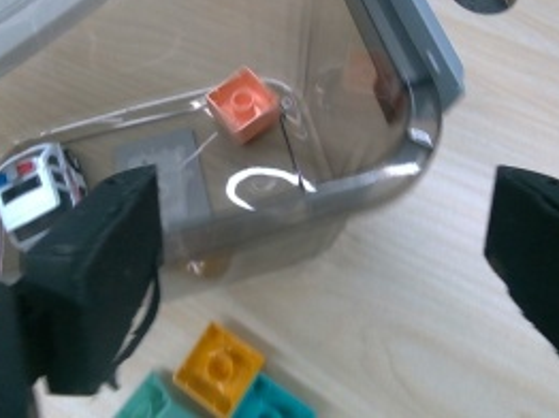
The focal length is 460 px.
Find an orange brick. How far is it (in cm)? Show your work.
Position in the image: (244, 103)
Edge pixels: (226, 79), (264, 130)
Apparent size = sqrt((264 - 226)^2 + (130 - 79)^2) = 64 px
Real size ≈ 3.9 cm
Distance from the camera = focal length * real size / apparent size = 460 * 3.9 / 64 = 28.0 cm
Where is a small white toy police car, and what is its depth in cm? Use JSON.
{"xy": [33, 186], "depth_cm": 23.5}
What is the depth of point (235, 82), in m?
0.28
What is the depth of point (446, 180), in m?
0.27
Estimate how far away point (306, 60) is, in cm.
26.7
